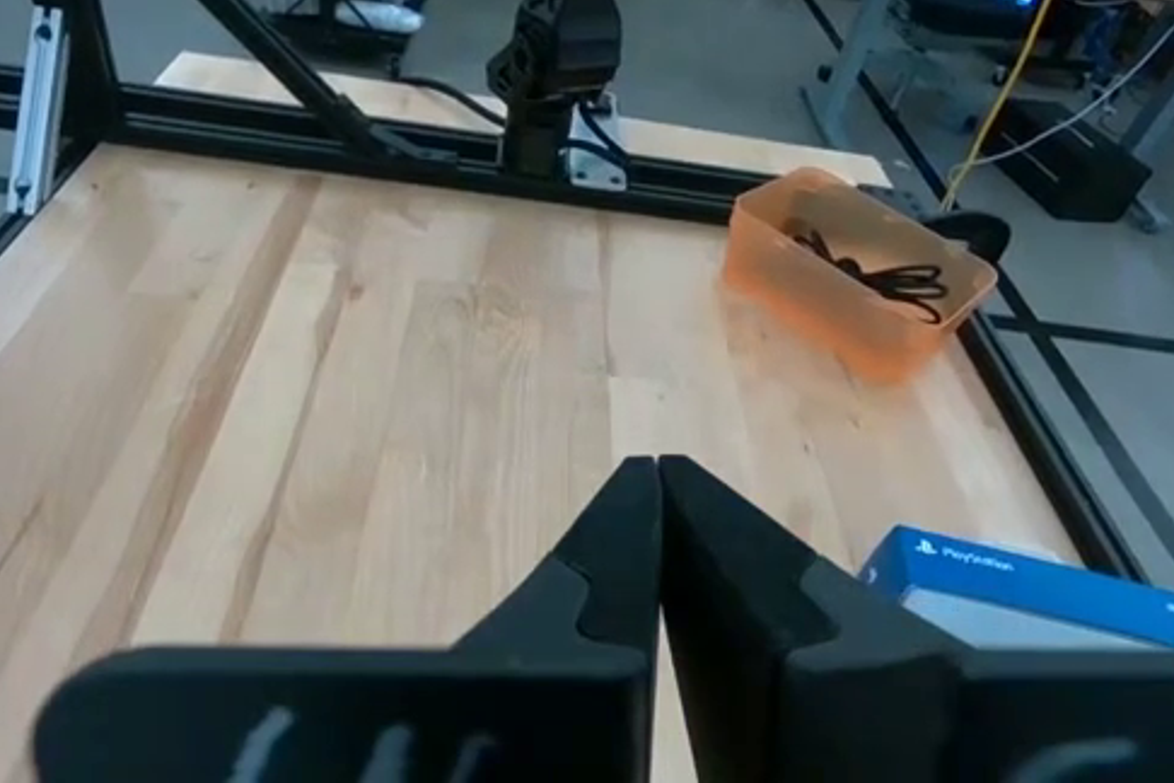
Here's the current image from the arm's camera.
<question>Because of the orange bin at (870, 327), which side of the frame is the risky lane, left or right?
A) left B) right</question>
<answer>B) right</answer>
<question>With the gripper at the image centre, which of its sides is less likely to bump the blue box at (1010, 600), right or left?
A) right B) left</question>
<answer>B) left</answer>
